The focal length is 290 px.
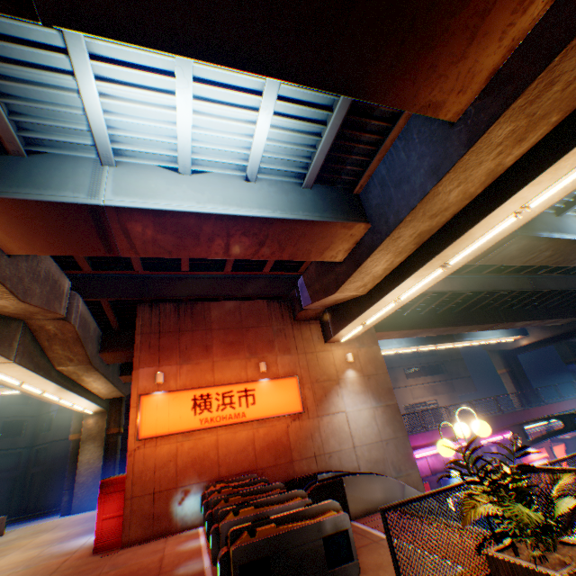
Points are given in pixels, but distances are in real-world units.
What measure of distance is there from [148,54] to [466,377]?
187 feet

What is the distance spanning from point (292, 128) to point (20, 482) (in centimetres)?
4106

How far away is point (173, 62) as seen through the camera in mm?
5719

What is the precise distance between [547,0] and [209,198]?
7.13 metres

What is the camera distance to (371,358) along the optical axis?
1552 centimetres

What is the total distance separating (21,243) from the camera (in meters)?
7.15

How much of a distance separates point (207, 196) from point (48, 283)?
21.2 ft

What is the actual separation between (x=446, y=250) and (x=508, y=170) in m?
2.36

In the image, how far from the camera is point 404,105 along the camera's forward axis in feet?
18.5

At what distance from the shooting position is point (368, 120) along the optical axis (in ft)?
24.3

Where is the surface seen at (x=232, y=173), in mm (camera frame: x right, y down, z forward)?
(-1571, -3256, 8172)

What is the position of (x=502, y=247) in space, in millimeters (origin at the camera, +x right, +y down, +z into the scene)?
(8909, -1662, 11953)

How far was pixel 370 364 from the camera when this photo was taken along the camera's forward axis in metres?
15.3

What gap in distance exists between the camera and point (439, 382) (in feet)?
151

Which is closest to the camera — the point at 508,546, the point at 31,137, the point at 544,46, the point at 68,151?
the point at 508,546

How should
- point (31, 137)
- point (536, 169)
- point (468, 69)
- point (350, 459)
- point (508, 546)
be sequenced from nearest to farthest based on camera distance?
point (508, 546) < point (468, 69) < point (536, 169) < point (31, 137) < point (350, 459)

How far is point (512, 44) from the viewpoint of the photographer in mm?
4957

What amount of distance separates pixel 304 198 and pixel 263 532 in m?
7.72

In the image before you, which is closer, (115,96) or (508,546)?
(508,546)

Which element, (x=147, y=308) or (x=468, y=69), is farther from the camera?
(x=147, y=308)

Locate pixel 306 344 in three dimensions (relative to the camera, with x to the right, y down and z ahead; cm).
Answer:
(95, 289, 1481)

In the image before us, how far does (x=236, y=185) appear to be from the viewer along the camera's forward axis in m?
8.02
